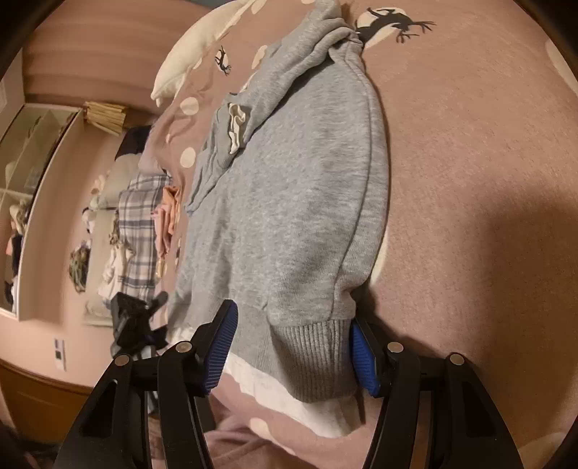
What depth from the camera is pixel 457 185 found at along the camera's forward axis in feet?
0.23

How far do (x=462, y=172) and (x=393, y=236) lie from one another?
4.4cm

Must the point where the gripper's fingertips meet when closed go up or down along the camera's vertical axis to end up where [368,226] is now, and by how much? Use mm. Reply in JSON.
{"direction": "up", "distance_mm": 46}

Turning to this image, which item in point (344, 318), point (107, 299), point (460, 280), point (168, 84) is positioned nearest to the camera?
point (460, 280)

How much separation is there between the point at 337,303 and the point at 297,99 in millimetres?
177

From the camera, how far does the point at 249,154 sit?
24.0cm

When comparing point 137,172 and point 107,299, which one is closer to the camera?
point 107,299

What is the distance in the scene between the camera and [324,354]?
0.09 m

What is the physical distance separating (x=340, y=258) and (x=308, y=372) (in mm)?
57

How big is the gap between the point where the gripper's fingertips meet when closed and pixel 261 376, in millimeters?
53

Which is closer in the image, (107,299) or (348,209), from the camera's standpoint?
(348,209)

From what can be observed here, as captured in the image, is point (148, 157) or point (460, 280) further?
point (148, 157)

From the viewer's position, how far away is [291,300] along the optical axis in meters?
0.10

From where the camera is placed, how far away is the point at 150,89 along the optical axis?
108.3 centimetres

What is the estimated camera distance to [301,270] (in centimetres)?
10.6

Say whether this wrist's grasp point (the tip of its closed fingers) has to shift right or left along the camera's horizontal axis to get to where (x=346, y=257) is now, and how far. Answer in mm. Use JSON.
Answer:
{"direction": "right", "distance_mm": 26}

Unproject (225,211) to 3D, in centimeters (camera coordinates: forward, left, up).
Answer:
(25.5, 7.5, 4.2)

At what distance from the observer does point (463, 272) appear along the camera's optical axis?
0.214 ft

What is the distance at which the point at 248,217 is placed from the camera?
8.02 inches

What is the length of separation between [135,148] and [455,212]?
172.6 centimetres

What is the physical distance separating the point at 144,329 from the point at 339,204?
1.145 ft

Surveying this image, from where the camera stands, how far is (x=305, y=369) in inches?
3.74

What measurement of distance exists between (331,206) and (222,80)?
628mm

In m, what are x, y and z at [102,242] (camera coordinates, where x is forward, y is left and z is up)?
(1.008, 1.132, 0.034)

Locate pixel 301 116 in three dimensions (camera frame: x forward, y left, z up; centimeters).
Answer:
(15.9, -1.0, 10.6)

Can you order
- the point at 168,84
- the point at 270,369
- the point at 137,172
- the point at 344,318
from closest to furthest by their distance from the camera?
the point at 344,318 → the point at 270,369 → the point at 168,84 → the point at 137,172

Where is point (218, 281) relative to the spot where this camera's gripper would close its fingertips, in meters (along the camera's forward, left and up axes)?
(0.085, 0.072, 0.003)
